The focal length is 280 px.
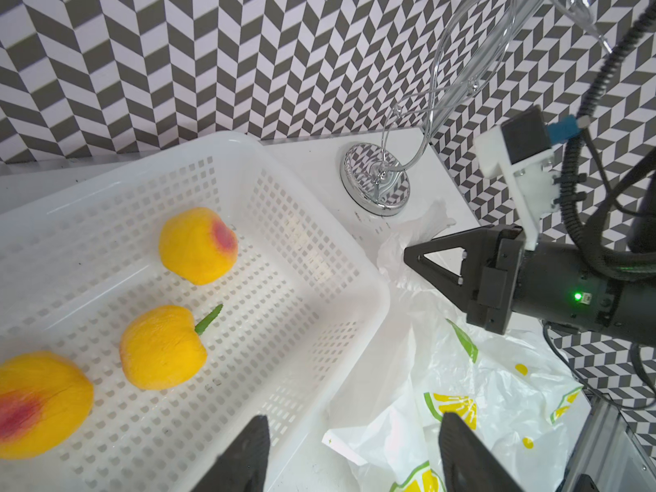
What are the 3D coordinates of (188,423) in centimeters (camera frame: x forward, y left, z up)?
(28.6, 14.7, -17.6)

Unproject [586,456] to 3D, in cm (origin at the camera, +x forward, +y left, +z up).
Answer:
(46.1, -46.6, -35.5)

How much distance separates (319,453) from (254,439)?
303 millimetres

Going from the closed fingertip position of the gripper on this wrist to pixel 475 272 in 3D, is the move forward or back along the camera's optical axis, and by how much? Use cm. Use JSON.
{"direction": "forward", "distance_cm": 10.7}

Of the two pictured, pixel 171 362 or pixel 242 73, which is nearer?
pixel 171 362

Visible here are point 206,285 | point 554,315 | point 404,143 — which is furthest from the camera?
point 404,143

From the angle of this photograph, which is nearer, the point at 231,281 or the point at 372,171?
the point at 231,281

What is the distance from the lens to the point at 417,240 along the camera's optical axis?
27.2 cm

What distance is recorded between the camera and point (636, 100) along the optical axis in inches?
17.09

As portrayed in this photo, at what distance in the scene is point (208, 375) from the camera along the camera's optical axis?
1.023ft

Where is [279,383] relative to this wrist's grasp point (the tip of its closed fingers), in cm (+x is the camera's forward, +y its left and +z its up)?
(23.1, 6.0, -10.1)

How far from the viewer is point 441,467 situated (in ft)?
0.93

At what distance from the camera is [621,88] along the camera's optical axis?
1.477ft

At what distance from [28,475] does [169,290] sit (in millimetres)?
173

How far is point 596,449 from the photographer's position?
1.576 feet

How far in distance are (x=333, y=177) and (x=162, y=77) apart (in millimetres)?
296

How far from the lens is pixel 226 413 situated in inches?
11.94

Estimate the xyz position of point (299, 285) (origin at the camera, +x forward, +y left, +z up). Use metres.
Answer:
(0.402, 0.041, -0.056)

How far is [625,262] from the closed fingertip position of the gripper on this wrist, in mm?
180

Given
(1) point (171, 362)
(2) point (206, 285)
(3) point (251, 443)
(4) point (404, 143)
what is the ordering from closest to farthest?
1. (3) point (251, 443)
2. (1) point (171, 362)
3. (2) point (206, 285)
4. (4) point (404, 143)

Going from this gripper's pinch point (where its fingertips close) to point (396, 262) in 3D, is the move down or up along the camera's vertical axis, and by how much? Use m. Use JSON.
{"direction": "up", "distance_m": 0.037}

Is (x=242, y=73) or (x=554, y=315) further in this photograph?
(x=242, y=73)

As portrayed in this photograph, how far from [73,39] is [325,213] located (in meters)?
0.29

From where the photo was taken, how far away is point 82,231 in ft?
0.85

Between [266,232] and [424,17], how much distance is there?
16.09 inches

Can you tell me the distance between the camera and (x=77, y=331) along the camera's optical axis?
0.28 m

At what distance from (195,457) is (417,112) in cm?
74.3
